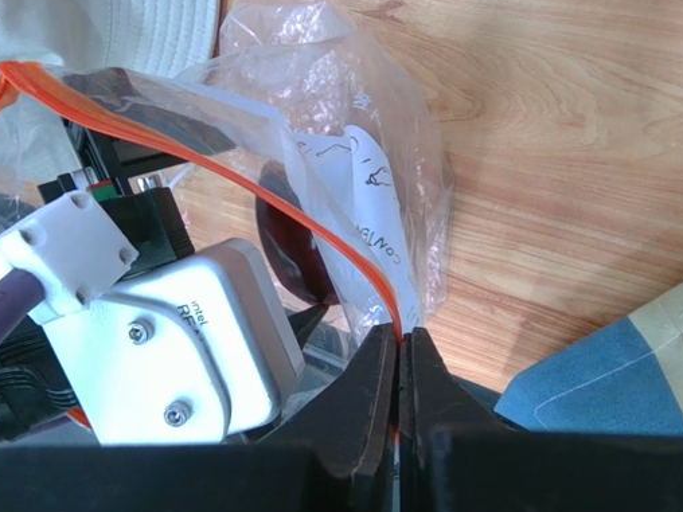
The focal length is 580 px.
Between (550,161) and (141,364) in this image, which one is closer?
(141,364)

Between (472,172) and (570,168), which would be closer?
(570,168)

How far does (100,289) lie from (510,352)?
26.1cm

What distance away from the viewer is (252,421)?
5.04 inches

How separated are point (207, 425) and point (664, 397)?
0.189 meters

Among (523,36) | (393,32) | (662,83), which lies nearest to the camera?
(662,83)

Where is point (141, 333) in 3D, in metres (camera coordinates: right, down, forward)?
(-0.041, 0.016, 0.124)

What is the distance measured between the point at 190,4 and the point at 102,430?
0.276 metres

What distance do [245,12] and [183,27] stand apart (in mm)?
39

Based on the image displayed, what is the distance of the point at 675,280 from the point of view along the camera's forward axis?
0.884ft

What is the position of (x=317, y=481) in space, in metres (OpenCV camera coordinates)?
(-0.002, 0.016, 0.040)

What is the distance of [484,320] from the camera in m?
0.334

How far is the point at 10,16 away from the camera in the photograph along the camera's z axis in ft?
0.975

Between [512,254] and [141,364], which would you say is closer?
[141,364]

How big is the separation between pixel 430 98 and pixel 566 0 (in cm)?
8.0

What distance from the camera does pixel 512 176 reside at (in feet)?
0.962

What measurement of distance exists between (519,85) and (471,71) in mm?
25

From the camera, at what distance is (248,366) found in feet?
0.411

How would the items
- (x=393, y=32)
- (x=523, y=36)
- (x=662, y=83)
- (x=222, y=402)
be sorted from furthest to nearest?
(x=393, y=32)
(x=523, y=36)
(x=662, y=83)
(x=222, y=402)

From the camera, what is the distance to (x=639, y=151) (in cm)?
25.7

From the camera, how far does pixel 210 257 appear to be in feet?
0.408

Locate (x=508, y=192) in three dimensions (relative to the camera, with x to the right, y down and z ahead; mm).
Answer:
(88, -33, 298)

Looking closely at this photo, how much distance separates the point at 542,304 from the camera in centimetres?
31.1
